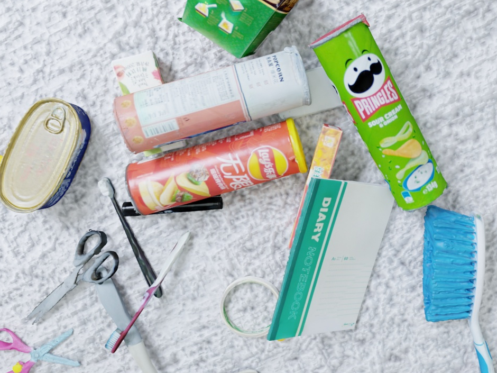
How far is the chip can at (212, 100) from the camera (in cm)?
56.3
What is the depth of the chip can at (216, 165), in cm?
60.7
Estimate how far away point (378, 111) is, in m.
0.548
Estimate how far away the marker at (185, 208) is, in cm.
64.6
